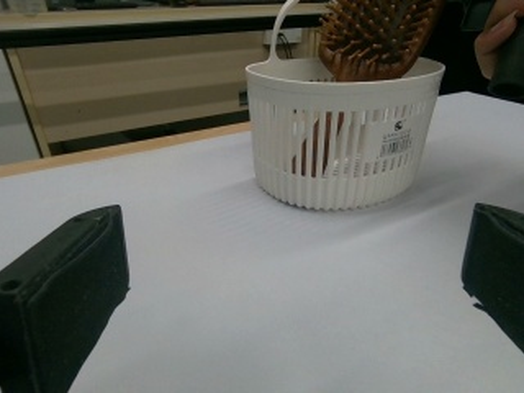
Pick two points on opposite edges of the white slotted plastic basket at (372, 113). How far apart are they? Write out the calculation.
Actual size ≈ 15.1 cm
Opposite edges: (247, 82), (419, 158)
Size in pixels = √((419 - 247)² + (158 - 82)²) = 188 px
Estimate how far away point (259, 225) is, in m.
0.271
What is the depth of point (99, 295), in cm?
7.5
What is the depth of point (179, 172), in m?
0.357
